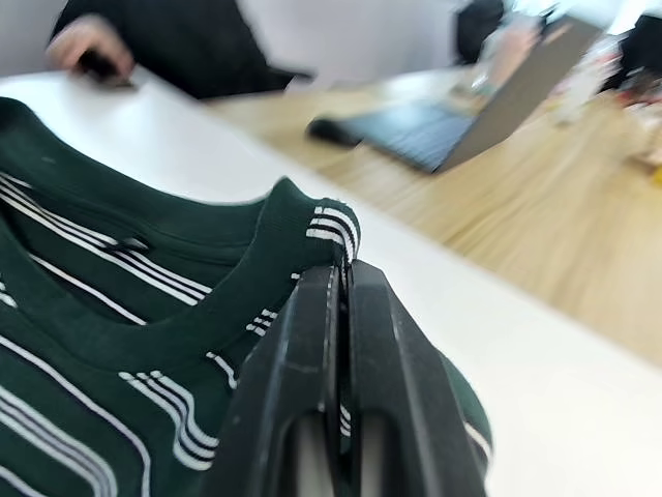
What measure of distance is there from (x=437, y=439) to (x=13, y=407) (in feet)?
0.772

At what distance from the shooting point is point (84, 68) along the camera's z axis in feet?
1.691

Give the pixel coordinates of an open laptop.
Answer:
[465, 114]

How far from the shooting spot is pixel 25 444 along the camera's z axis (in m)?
0.164

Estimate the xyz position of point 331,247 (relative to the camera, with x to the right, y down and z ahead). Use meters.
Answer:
(-0.001, -0.005, 0.096)

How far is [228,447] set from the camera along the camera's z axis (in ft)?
0.175

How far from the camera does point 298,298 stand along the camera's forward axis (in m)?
0.072

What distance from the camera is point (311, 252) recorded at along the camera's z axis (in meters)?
0.102

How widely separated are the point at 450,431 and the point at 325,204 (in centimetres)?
7.4

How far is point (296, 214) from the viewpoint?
0.342 feet

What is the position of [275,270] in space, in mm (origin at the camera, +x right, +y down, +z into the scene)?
(-21, 3, 113)

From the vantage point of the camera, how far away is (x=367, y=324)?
65mm

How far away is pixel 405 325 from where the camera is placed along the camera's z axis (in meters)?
0.067
